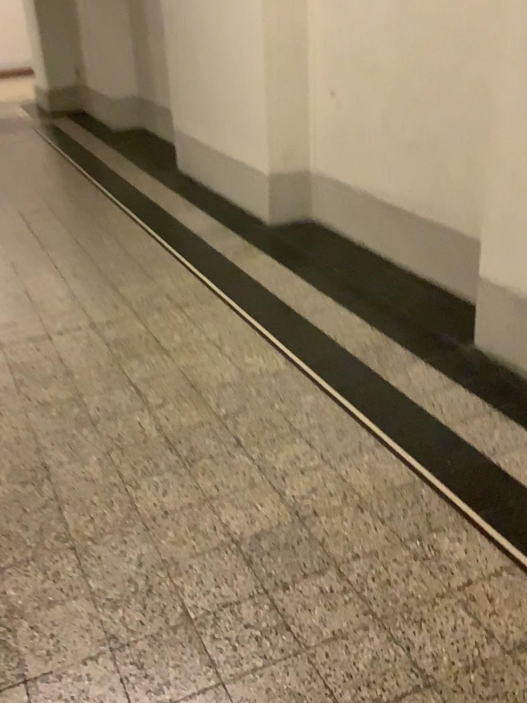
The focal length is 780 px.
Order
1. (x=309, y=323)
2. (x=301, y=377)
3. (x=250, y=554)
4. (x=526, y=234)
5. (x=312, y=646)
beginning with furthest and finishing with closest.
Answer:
(x=309, y=323) > (x=301, y=377) > (x=526, y=234) > (x=250, y=554) > (x=312, y=646)

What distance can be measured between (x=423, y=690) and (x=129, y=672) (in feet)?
2.09

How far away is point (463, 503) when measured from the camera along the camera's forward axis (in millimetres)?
2214

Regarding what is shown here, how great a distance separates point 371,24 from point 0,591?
114 inches

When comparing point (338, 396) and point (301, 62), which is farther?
point (301, 62)

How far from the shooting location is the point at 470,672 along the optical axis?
1.74m

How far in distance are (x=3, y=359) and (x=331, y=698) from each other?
198cm

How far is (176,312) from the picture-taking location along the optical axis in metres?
3.44

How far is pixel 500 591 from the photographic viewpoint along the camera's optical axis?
1930 millimetres

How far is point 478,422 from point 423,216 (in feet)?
4.39

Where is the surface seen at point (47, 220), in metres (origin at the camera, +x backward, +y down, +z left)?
(-4.68, -0.80, 1.31)

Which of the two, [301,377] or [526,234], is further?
[301,377]

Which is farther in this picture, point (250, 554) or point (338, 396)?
point (338, 396)

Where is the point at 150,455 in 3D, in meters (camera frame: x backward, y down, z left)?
(-2.49, 0.33, 0.36)

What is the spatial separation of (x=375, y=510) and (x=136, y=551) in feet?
2.18

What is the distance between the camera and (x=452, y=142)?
3.26 m

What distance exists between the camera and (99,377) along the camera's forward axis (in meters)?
2.94

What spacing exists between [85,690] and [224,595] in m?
0.40

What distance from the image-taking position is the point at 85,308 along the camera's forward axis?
11.6 ft

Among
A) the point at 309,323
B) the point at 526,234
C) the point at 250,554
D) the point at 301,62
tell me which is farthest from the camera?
the point at 301,62

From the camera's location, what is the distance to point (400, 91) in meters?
3.50

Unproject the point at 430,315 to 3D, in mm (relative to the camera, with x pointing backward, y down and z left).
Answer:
(-3265, -149, -687)

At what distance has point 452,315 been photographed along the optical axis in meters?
3.25
